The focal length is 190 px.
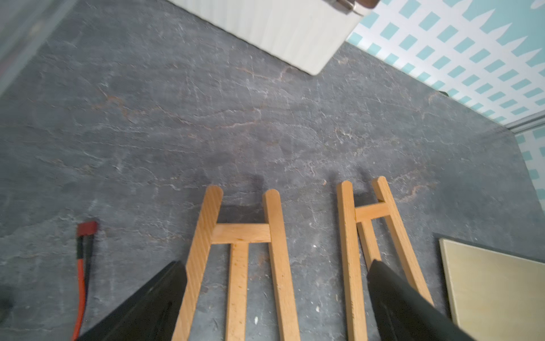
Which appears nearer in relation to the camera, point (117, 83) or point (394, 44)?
point (117, 83)

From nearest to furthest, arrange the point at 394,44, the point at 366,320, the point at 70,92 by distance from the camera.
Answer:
the point at 70,92, the point at 366,320, the point at 394,44

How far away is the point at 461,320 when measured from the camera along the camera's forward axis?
0.297 m

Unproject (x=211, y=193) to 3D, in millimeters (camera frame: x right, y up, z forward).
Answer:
(-67, -28, 200)

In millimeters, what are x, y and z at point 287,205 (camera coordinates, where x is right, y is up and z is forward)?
(17, -51, 261)

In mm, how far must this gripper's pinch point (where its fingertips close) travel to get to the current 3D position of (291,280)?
129

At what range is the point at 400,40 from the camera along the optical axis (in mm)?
442

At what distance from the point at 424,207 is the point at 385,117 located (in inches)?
6.94

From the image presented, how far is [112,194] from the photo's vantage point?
0.198 meters

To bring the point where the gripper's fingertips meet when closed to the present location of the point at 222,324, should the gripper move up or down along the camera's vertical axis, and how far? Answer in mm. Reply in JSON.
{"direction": "down", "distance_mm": 104}

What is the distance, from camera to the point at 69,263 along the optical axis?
17.2 centimetres

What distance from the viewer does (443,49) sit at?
0.446 m

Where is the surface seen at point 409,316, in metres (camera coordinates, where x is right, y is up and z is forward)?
(0.048, -0.051, 0.068)

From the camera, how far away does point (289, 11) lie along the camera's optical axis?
10.06 inches

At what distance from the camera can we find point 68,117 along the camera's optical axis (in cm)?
20.5

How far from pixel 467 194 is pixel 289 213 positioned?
422mm

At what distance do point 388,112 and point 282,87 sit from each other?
23.9cm

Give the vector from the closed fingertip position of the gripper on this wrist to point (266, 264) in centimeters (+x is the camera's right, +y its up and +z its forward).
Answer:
(-1.1, -6.2, 13.4)

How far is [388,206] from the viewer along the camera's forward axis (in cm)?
28.5

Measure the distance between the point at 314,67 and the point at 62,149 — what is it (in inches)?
13.60

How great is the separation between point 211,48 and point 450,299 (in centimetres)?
53.3

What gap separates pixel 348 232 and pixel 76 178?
0.314m

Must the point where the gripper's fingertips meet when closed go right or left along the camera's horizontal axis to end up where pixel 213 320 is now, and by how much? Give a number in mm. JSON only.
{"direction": "left", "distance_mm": 63}

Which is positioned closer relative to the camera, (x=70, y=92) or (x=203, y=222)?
(x=203, y=222)

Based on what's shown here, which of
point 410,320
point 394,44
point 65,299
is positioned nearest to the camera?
point 410,320

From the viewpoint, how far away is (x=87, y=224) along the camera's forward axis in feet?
0.591

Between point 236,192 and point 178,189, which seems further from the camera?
point 236,192
